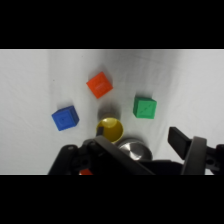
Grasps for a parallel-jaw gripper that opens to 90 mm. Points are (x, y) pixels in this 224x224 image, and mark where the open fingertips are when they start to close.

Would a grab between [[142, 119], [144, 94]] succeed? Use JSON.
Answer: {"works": true}

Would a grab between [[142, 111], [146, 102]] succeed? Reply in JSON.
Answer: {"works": false, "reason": "too_narrow"}

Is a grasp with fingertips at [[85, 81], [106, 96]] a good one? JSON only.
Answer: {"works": true}

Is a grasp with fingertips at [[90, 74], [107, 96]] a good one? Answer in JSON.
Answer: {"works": true}

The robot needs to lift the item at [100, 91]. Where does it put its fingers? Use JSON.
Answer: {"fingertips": [[89, 92], [110, 77]]}

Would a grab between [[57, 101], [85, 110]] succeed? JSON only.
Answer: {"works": false, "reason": "slips"}

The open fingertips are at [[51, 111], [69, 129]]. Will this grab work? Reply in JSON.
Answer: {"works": true}

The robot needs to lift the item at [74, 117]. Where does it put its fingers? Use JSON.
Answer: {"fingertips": [[60, 105], [73, 128]]}

